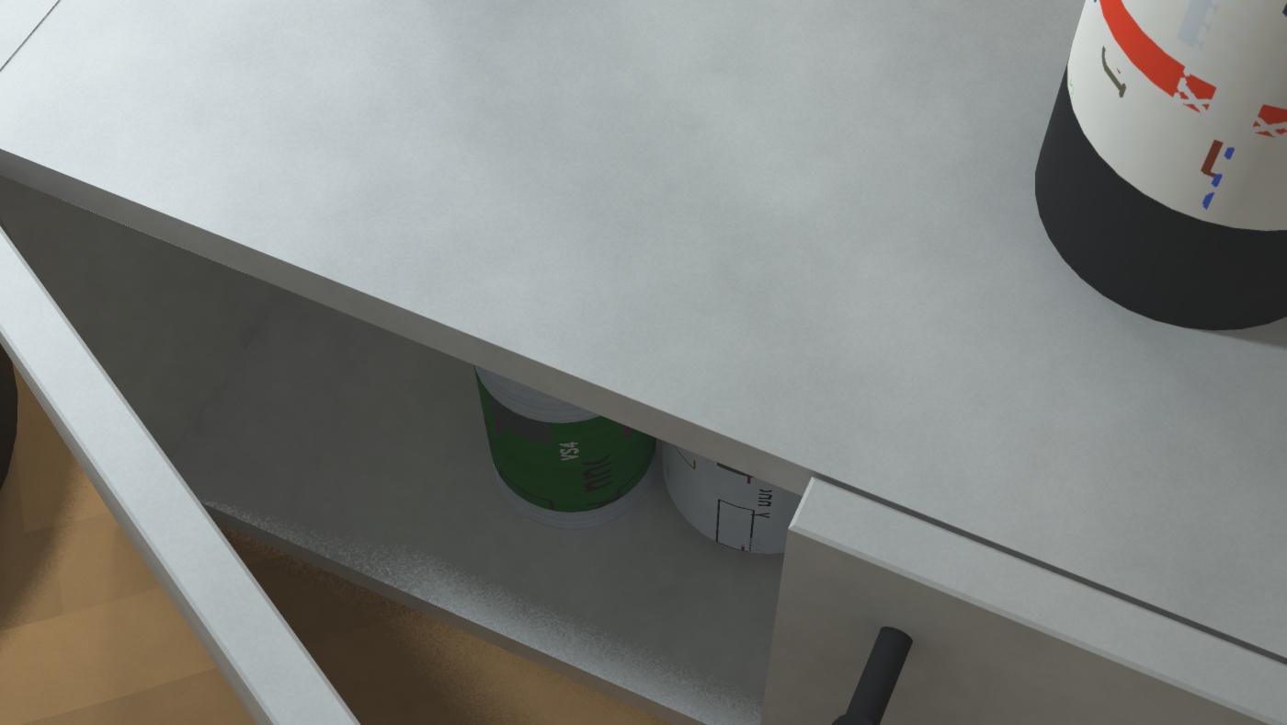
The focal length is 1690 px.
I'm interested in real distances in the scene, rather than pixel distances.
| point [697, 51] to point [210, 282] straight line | 8.8 in |
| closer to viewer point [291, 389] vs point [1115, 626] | Point [1115, 626] |
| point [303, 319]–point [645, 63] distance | 9.5 in |
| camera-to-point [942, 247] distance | 15.9 in |
